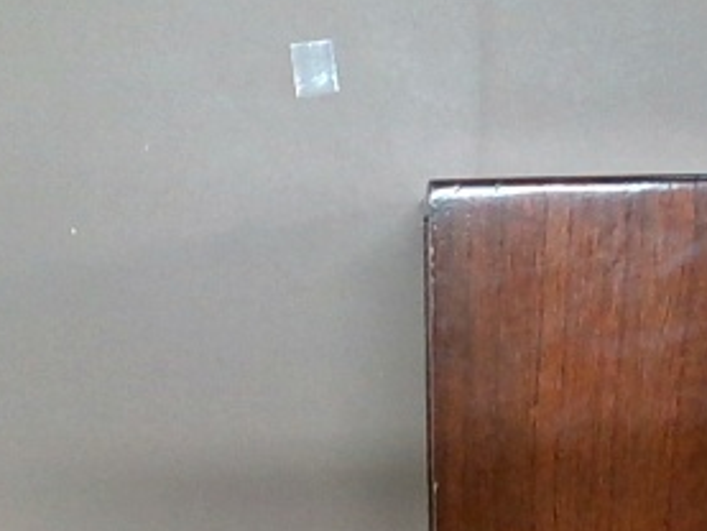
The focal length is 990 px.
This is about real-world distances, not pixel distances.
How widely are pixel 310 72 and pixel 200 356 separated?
17.3 cm

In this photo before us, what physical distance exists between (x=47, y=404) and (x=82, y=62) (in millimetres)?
198

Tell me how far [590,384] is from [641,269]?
0.046 metres

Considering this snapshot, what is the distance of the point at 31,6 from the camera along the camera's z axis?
0.577m

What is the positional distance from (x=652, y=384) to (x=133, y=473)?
13.26 inches

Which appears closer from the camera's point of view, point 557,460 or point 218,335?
point 557,460

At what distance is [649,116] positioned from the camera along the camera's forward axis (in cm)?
56.3

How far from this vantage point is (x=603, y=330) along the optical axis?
359 millimetres

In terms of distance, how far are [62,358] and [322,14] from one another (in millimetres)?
248

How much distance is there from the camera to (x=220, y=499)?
1.899 feet

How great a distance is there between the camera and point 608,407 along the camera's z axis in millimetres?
360

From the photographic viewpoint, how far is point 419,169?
0.570m

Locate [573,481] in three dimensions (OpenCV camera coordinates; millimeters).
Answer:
(82, 80, 361)

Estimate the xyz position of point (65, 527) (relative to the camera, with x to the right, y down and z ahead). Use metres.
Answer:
(-0.173, 0.157, 0.584)

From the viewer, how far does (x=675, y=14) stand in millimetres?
561

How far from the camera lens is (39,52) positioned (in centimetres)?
57.7

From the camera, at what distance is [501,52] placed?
0.566 m

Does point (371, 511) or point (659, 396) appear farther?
point (371, 511)

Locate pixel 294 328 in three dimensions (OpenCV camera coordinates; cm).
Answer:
(-3.4, 3.7, 57.5)

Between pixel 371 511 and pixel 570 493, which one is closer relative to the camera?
pixel 570 493

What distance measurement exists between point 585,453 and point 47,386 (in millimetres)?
347
